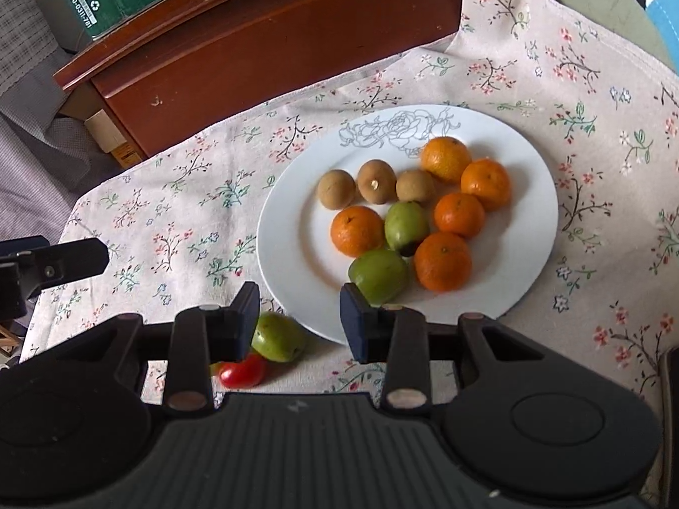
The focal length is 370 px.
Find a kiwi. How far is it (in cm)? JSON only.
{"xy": [375, 177], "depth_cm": 23.9}
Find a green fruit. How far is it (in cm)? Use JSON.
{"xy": [380, 274], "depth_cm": 18.9}
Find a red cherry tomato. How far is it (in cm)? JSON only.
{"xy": [246, 374], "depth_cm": 19.4}
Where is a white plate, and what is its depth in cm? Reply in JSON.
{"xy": [302, 268], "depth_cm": 23.5}
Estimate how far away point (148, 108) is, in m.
0.39
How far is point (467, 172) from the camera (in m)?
0.21
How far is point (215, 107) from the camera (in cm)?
39.9
